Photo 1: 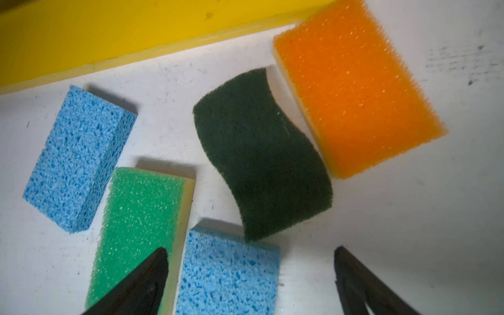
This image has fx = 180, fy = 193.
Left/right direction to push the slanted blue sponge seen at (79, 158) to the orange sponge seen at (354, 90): right.
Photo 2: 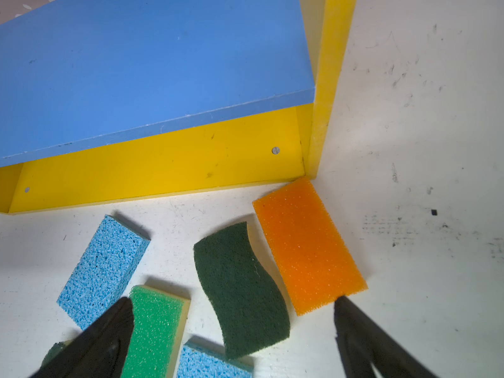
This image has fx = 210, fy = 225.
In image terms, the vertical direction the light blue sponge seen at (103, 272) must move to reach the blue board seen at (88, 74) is up.
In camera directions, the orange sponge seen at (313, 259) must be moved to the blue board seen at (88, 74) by 207 mm left, 160 mm up and 18 mm back.
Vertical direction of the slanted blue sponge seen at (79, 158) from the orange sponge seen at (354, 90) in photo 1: down
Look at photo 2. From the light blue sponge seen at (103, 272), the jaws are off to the right as seen in the photo.
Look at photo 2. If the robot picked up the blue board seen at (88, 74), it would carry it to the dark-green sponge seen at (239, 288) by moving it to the right in the frame.
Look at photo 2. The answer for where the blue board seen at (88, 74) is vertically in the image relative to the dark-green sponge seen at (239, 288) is up.
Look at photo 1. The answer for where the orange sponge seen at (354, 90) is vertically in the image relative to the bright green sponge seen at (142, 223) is up.
